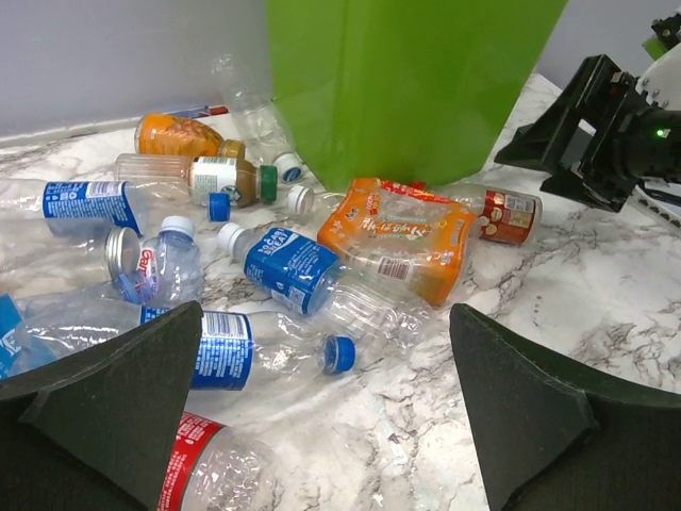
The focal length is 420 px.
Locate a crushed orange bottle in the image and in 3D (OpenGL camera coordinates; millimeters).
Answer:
[399,240], at (54, 20, -406)

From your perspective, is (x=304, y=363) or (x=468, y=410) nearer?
(x=468, y=410)

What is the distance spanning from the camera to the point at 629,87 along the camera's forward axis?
34.5 cm

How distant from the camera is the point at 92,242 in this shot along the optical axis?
35.5cm

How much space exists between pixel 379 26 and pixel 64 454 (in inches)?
13.68

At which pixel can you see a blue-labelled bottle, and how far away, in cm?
[293,266], 36.2 cm

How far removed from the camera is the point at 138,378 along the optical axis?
103mm

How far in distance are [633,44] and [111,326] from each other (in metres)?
0.836

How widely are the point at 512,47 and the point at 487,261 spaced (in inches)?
8.75

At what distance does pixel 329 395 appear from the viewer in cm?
35.5

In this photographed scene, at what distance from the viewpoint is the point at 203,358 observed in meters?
0.282

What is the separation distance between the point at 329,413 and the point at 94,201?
0.292m

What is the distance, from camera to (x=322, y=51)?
1.311 ft

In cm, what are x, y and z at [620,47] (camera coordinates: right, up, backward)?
(46.0, 35.5, -68.6)

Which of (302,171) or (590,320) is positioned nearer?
(590,320)

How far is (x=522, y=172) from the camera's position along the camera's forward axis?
0.582m

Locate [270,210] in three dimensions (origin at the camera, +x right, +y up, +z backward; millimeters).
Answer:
(-85, 59, -486)

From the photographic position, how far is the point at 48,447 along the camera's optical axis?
0.072m

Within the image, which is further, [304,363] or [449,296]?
[449,296]
